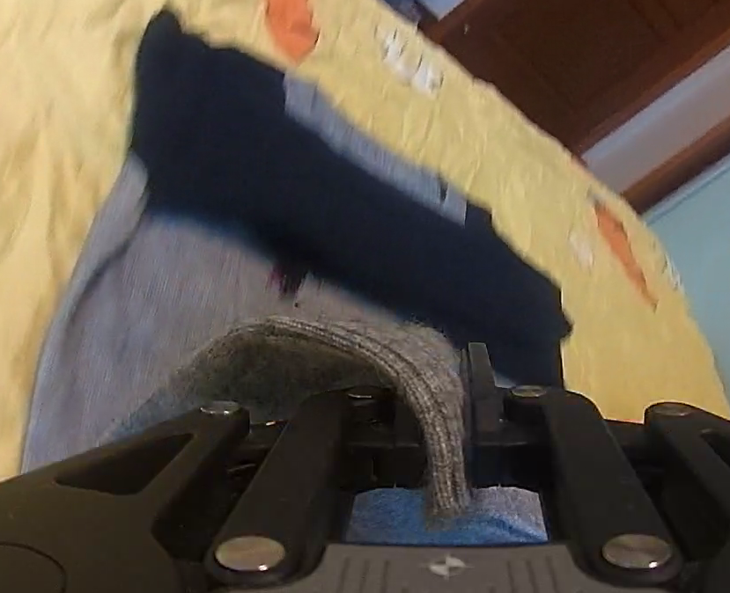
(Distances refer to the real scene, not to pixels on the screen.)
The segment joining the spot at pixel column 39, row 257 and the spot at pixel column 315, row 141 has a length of 9.8 inches.
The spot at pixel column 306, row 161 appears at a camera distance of 17.5 inches.
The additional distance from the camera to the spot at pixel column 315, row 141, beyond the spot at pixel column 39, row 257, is 7.8 inches.
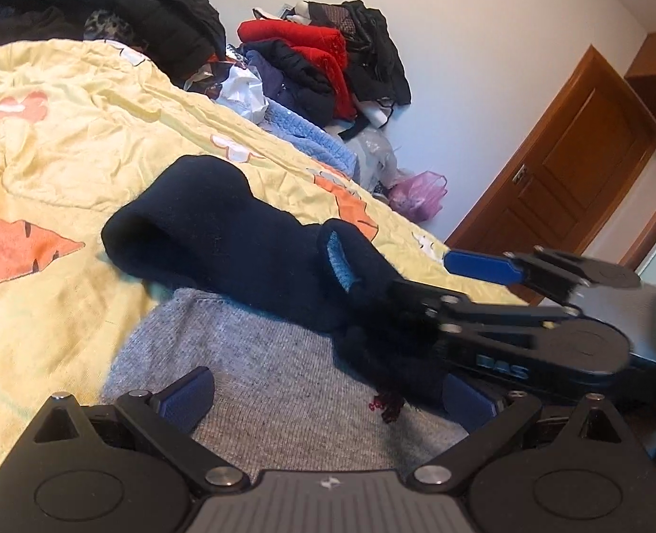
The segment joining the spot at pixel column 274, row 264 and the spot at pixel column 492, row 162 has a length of 93.5 inches.
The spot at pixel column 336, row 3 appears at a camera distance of 74.3 inches.
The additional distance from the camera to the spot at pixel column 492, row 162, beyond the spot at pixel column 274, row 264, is 76.7 inches.
